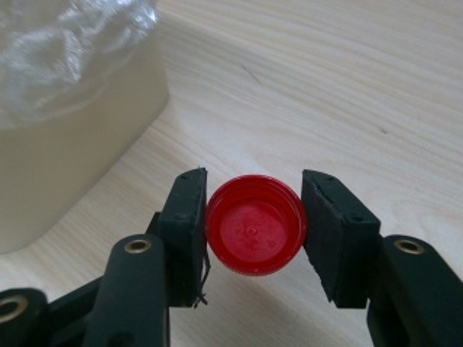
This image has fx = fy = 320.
Quick one: is the red cap under 5 centimeters wide?
yes
